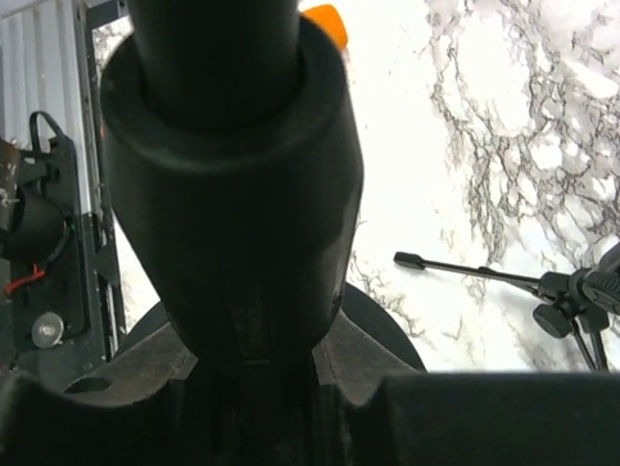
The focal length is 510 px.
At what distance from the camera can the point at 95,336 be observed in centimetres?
41.8

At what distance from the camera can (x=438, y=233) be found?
0.384 meters

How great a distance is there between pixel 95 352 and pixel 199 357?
372 mm

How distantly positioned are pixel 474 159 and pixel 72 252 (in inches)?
13.76

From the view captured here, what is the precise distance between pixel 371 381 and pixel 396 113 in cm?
37.2

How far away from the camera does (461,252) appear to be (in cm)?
37.7

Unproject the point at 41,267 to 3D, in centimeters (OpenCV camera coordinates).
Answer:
(-23.8, 3.1, 43.6)

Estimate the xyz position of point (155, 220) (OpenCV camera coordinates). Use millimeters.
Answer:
(-16, -1, 51)

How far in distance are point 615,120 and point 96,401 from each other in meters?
0.424

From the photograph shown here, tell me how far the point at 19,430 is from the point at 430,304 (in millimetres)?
353

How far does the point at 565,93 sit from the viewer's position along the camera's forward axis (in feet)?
1.300

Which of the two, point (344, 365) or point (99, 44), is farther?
point (99, 44)

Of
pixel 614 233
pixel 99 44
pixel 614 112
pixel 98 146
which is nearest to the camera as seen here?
pixel 614 233

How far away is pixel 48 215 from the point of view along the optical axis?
420 millimetres

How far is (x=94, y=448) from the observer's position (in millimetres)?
48

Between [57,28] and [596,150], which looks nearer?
[596,150]

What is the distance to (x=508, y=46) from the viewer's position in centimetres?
41.7

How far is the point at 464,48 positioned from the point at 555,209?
0.156 metres

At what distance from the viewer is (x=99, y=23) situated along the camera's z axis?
53.9 centimetres

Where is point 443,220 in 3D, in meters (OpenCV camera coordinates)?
(0.101, -0.010, 0.386)

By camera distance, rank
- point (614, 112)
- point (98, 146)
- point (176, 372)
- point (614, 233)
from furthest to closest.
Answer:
point (98, 146)
point (614, 112)
point (614, 233)
point (176, 372)

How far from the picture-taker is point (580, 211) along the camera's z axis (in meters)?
0.368

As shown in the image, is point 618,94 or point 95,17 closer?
point 618,94
